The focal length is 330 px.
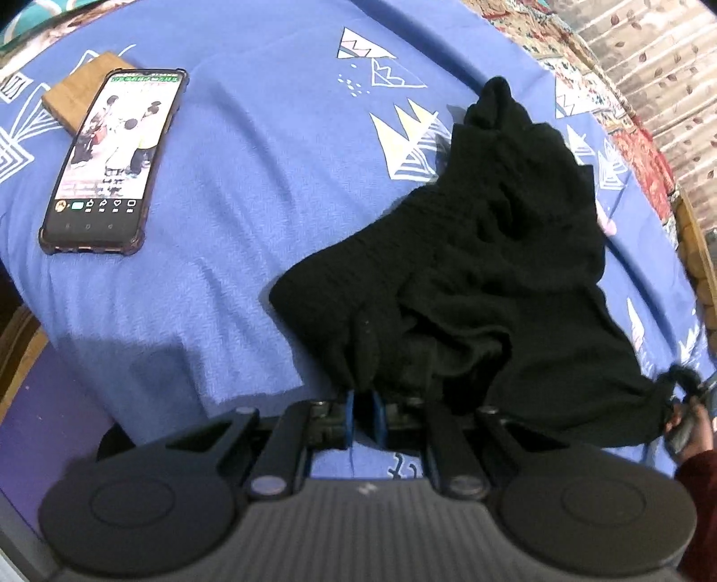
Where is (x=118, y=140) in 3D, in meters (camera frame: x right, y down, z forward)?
(-0.176, -0.119, 0.168)

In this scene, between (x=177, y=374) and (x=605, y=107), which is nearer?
(x=177, y=374)

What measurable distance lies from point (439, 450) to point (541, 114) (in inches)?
22.34

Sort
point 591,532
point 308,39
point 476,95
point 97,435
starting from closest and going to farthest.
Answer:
point 591,532 → point 97,435 → point 308,39 → point 476,95

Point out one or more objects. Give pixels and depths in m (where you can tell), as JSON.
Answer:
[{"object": "blue bedsheet", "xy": [268, 156], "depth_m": 0.225}, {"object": "small wooden block", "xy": [80, 90]}, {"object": "phone", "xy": [112, 156], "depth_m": 0.164}, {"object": "patterned blanket", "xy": [628, 125]}]

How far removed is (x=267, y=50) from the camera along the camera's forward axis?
0.265m

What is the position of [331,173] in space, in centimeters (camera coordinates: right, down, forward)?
(-2.7, -10.5, 24.8)

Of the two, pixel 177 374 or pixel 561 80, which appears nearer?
pixel 177 374

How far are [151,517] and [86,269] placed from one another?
7.18 inches

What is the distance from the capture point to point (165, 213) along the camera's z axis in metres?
0.184

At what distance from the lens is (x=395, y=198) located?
27.1 centimetres

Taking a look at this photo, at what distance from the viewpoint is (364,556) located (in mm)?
41

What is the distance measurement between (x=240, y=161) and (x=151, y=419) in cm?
18.2

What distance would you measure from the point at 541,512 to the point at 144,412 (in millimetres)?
183

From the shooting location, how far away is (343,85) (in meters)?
0.290

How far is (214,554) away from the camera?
1.50 inches

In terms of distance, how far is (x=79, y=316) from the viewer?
0.143 m

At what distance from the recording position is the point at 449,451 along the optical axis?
2.75 inches
